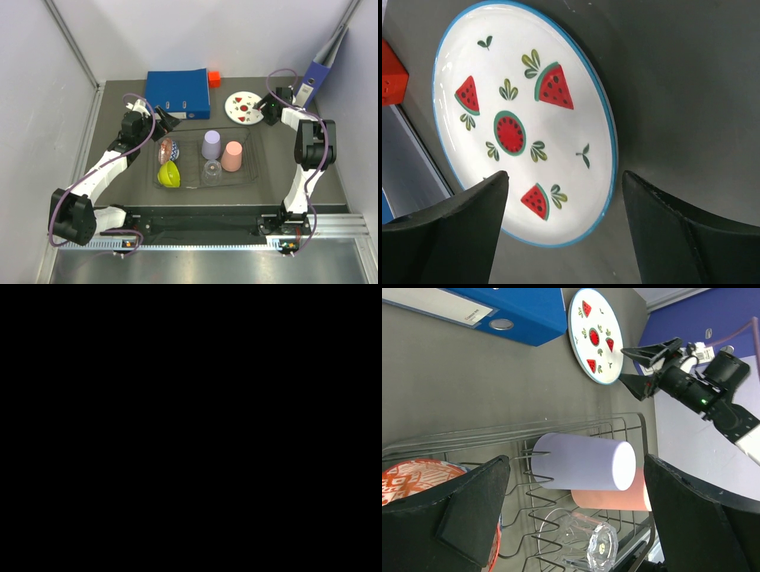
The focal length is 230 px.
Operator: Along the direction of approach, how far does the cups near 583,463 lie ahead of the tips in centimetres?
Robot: 7.0 centimeters
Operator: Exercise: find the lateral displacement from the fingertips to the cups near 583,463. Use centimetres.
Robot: 0.9 centimeters right
